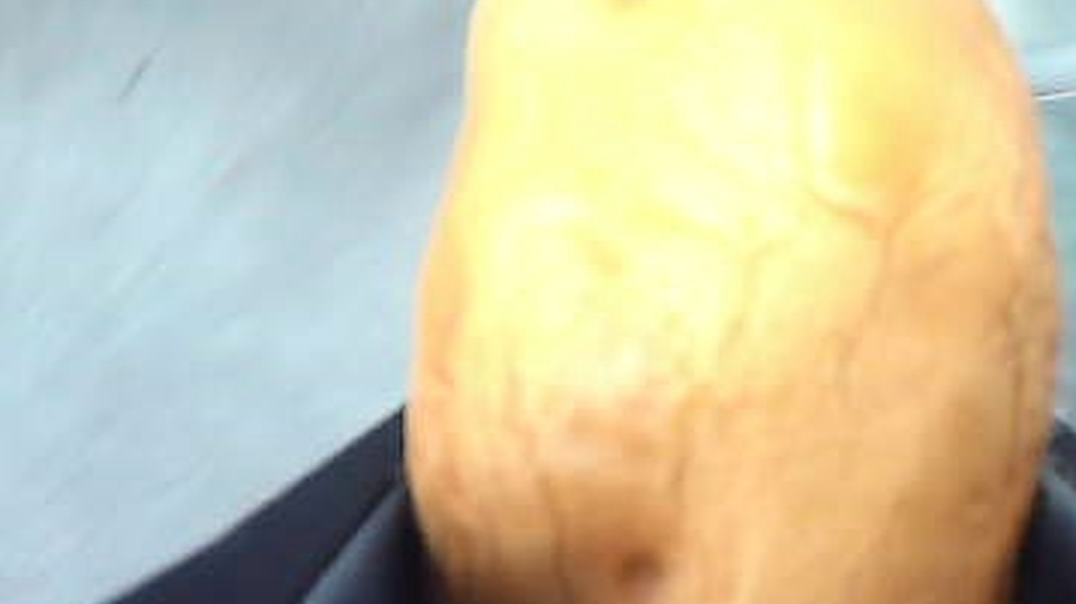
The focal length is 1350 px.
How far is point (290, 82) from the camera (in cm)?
38.7
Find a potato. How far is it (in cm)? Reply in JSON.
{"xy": [740, 305], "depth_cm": 8.6}
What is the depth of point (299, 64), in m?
0.389
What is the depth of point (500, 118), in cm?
9.8
